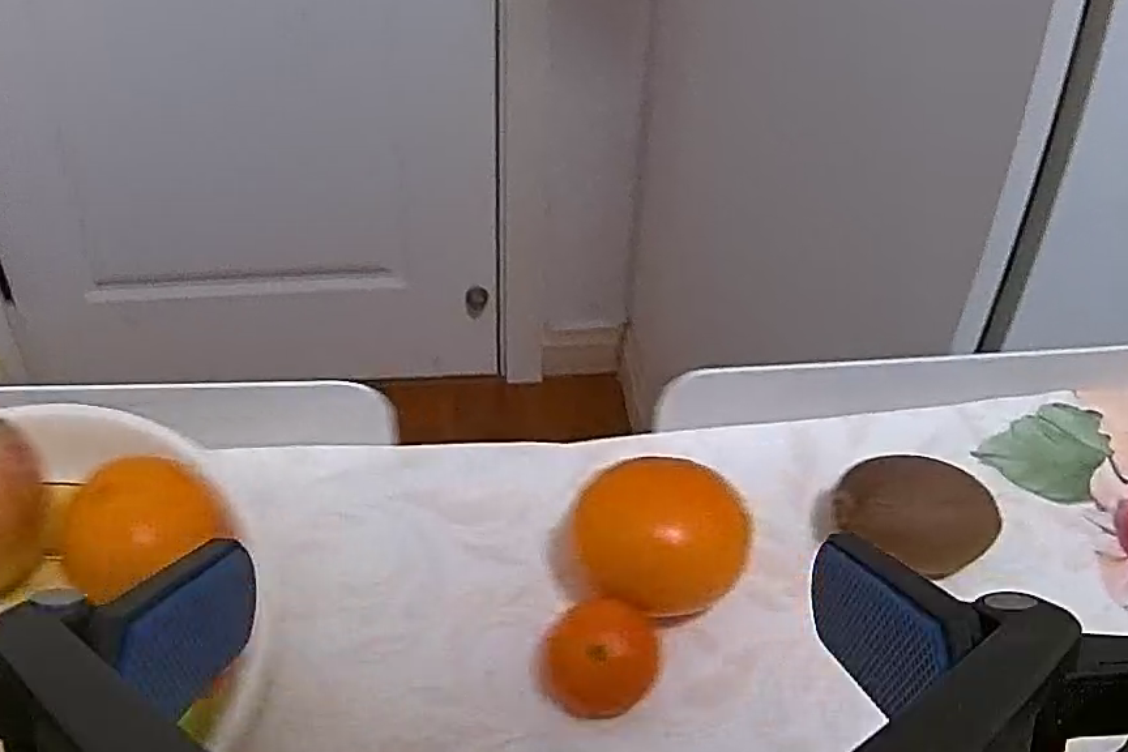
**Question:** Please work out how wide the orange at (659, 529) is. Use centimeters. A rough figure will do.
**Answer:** Somewhere near 6 centimeters.

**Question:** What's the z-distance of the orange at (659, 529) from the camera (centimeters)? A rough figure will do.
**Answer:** I'd say 30 centimeters.

